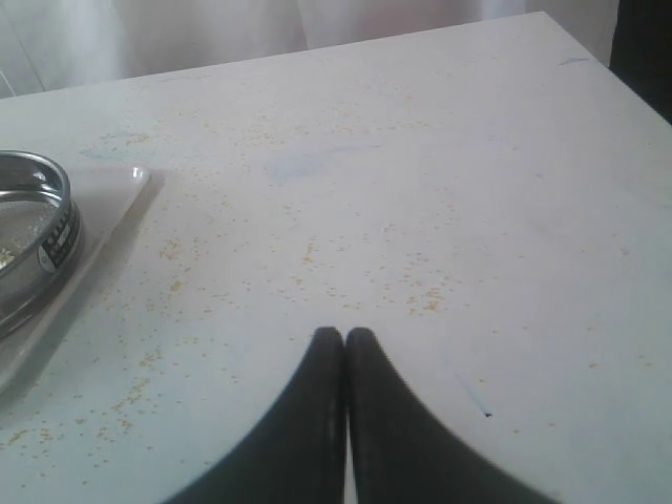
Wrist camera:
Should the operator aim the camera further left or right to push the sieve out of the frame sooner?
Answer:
right
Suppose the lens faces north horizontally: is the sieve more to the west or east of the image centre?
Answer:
west
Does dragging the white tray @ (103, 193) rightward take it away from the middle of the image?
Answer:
no
